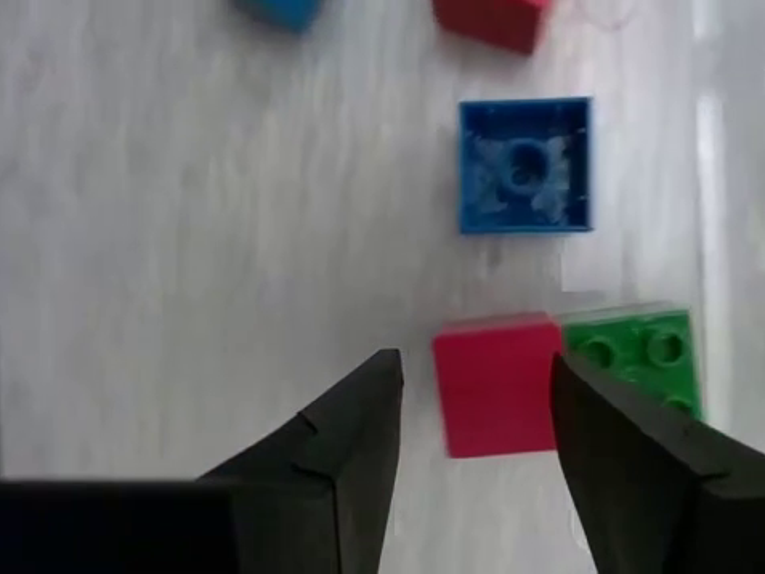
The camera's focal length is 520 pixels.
Input: how far the red cube near (494, 20) from gripper fingers
Options: 6.1 cm | 8.8 cm | 4.2 cm
Output: 8.8 cm
